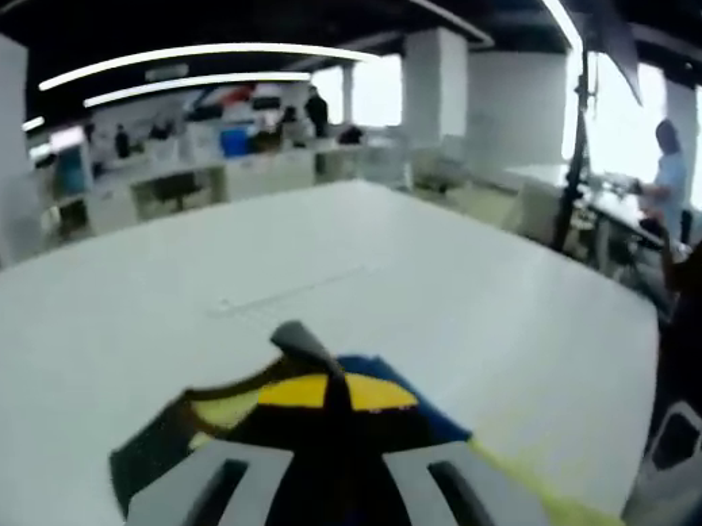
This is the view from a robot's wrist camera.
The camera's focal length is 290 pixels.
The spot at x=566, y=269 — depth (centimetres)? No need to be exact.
Its depth is about 53 centimetres.
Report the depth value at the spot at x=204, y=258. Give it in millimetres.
558 millimetres from the camera.
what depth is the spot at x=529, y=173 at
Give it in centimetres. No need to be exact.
The spot at x=529, y=173 sits about 188 centimetres away.
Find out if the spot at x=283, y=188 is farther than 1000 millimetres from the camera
Yes
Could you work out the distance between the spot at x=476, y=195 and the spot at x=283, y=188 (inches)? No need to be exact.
Around 114 inches.
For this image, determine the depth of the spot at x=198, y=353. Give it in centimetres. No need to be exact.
Looks like 33 centimetres.
